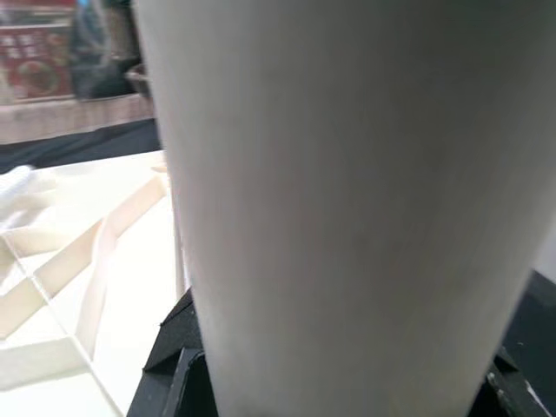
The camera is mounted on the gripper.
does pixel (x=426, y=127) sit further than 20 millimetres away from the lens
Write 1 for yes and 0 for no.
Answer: 1
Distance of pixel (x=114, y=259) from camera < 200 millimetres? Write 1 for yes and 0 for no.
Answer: 0
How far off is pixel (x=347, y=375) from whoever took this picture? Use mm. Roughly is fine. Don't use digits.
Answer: fifty-five millimetres
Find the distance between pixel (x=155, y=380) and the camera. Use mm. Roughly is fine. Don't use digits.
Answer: sixty-three millimetres
